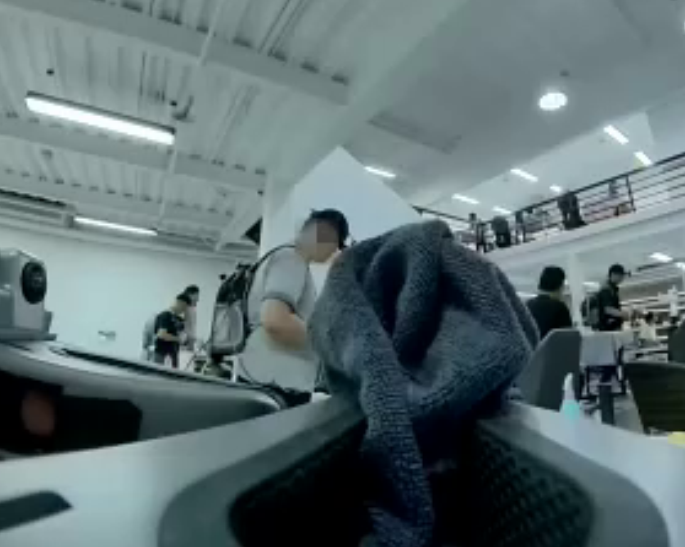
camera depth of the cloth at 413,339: 3.8 inches.
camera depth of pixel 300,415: 3.7 inches.
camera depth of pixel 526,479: 2.8 inches.
